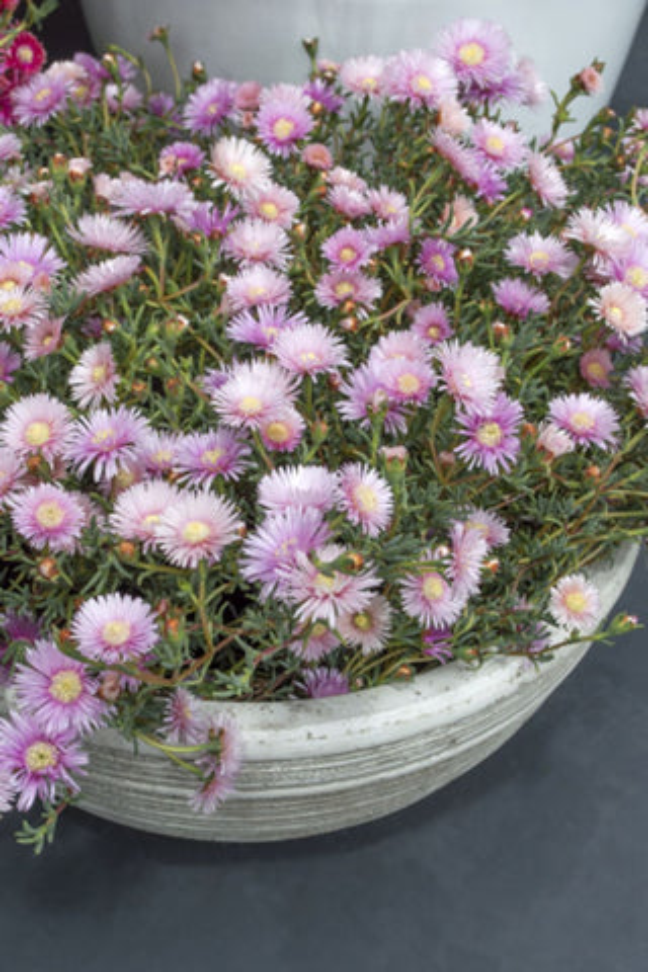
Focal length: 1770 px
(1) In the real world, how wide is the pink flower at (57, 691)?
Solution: 1.7 inches
